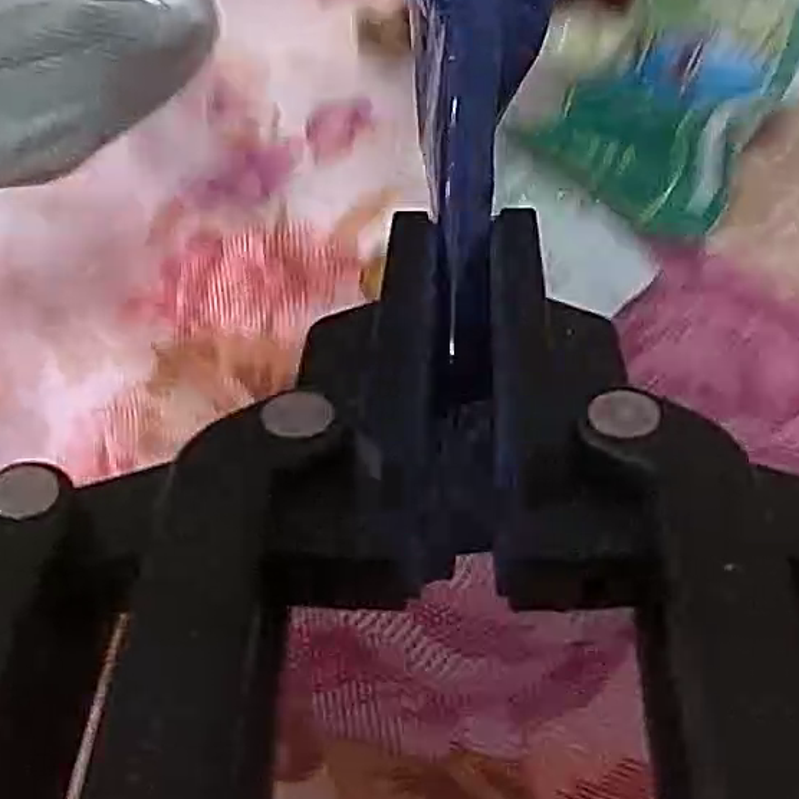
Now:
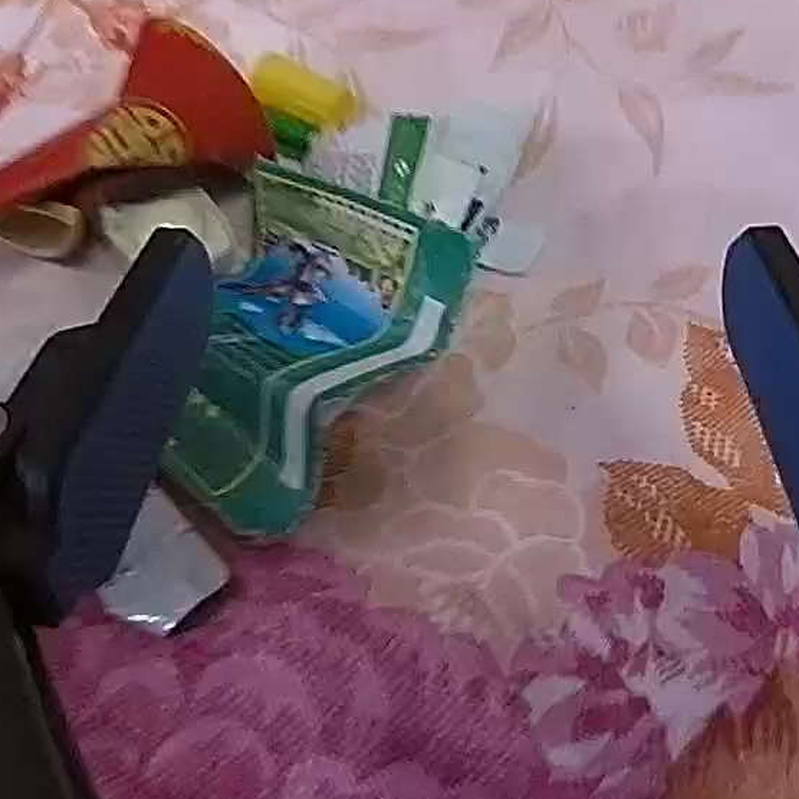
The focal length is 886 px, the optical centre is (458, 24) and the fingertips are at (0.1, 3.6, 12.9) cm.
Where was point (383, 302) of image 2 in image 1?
[772, 63]
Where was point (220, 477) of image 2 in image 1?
[646, 199]
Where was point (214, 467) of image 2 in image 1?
[640, 192]
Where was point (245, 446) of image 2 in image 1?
[663, 175]
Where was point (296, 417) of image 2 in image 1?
[711, 141]
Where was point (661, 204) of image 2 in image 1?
out of view
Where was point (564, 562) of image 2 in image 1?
out of view
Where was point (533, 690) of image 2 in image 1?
out of view
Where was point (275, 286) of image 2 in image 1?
[672, 65]
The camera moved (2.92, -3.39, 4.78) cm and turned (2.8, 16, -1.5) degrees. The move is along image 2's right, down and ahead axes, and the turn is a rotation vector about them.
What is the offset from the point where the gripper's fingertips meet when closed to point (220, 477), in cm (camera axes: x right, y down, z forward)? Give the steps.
In image 1: (646, 199)
Lens distortion: too large to triangulate
Depth ≈ 13.7 cm
Right of the camera ≈ -4.2 cm
Down from the camera ≈ 8.0 cm
Offset = (right, down, depth) - fingertips = (-4.2, 8.0, 13.7) - (0.1, 3.6, 12.9) = (-4.3, 4.4, 0.8) cm
Between the fingers? no
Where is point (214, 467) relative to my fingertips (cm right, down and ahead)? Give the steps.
In image 1: (640, 192)
Lens distortion: too large to triangulate
Depth ≈ 13.8 cm
Right of the camera ≈ -4.3 cm
Down from the camera ≈ 7.8 cm
Offset = (right, down, depth) - fingertips = (-4.3, 7.8, 13.8) - (0.1, 3.6, 12.9) = (-4.4, 4.2, 0.9) cm
Between the fingers? no
